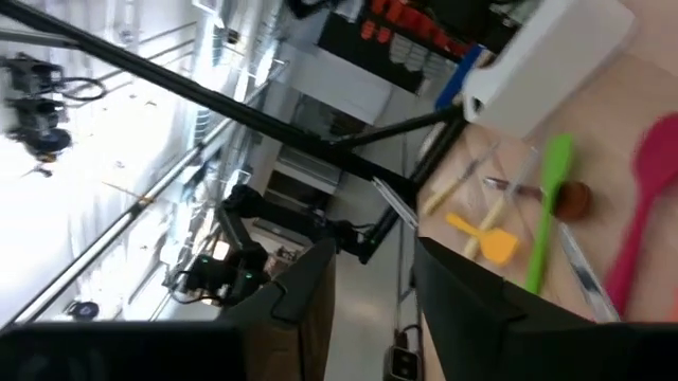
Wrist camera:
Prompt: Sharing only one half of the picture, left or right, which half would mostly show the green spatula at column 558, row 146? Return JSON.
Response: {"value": "right"}

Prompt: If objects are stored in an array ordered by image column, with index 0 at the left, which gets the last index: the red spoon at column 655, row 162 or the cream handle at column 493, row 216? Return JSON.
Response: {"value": "the red spoon"}

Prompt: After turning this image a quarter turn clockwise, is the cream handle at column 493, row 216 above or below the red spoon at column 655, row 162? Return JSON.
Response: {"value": "above"}

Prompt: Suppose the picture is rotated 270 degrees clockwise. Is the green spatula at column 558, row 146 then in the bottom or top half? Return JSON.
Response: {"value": "top"}

